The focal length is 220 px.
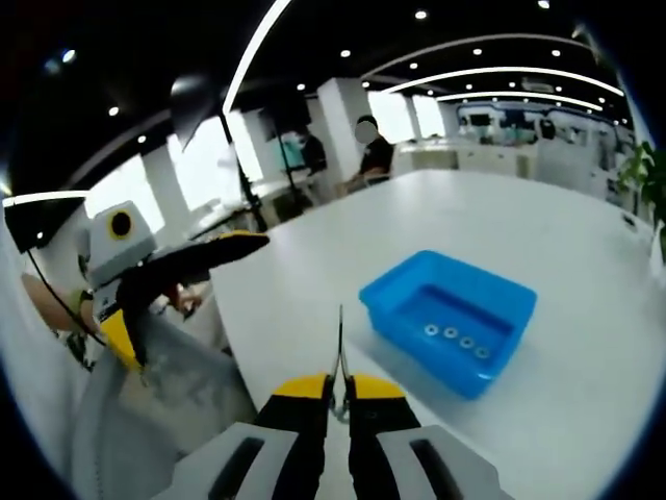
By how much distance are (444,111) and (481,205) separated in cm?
634.4

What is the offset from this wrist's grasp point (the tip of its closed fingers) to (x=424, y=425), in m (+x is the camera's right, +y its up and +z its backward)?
(0.072, -0.075, -0.018)

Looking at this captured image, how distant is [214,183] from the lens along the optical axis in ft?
11.364

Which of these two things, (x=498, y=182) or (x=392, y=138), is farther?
(x=392, y=138)

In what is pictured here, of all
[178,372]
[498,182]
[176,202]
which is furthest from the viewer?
[176,202]

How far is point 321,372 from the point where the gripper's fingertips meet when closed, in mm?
116

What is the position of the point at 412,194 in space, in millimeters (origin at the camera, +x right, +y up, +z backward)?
(268, 258, -714)

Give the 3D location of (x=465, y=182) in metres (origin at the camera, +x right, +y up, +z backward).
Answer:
(0.515, 0.338, -0.725)

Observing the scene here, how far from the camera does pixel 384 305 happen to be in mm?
266

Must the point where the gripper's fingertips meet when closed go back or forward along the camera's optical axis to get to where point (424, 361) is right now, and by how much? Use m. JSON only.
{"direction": "forward", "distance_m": 0.067}

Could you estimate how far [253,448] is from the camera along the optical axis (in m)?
0.045

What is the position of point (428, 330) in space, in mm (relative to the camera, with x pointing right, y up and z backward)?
(105, -72, -230)

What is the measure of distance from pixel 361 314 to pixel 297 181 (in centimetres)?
208.4

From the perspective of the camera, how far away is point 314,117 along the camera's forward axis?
150.34 inches

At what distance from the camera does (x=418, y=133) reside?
15.764 feet

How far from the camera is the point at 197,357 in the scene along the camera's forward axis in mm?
218

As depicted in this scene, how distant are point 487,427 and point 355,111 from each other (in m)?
4.325

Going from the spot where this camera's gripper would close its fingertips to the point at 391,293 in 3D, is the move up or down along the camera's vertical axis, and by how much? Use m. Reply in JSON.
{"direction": "up", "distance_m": 0.030}

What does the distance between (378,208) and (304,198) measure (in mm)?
1825

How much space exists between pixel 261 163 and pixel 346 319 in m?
4.362

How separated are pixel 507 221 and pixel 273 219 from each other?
2798 mm

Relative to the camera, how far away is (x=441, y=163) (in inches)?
111.96

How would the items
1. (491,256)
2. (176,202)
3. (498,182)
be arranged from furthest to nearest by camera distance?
(176,202) > (498,182) > (491,256)

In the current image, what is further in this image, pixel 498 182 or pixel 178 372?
pixel 498 182

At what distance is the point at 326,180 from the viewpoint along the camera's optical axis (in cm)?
222.5

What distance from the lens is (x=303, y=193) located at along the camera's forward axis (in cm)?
228.1

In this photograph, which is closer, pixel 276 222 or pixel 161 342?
pixel 161 342
